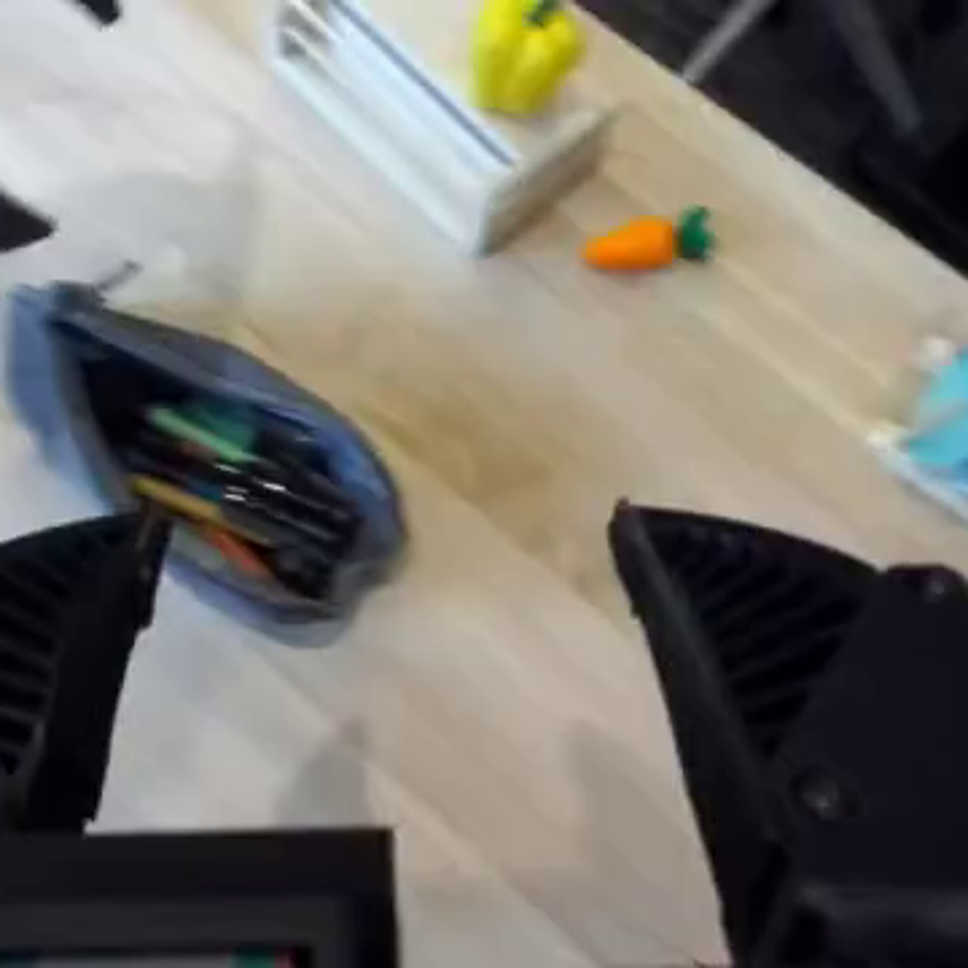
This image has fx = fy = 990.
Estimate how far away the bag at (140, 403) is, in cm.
49.5
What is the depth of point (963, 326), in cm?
59.1
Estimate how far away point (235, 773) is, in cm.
48.6
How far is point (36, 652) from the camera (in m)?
0.141
